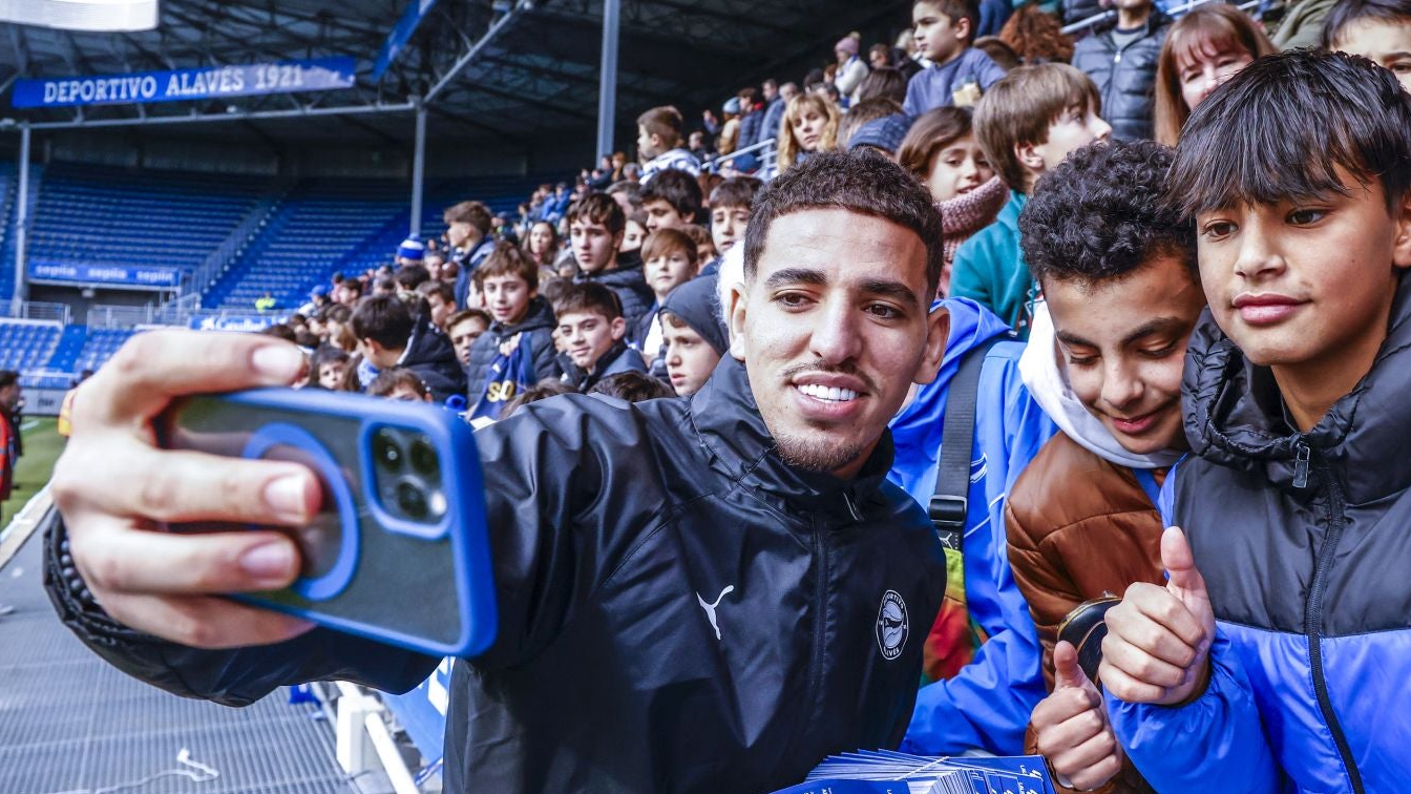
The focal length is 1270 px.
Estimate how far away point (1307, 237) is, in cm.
86.2
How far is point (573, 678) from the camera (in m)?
0.79
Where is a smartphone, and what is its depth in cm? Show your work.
Location: (370, 509)
Endpoints: (188, 397), (495, 627)
Size in pixels = sqrt((495 - 188)**2 + (627 - 397)**2) = 384 px
Physical size ~ 16.0 cm
Depth = focal length * physical size / size in pixels = 1270 * 16.0 / 384 = 52.9 cm
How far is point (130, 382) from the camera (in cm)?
56.1
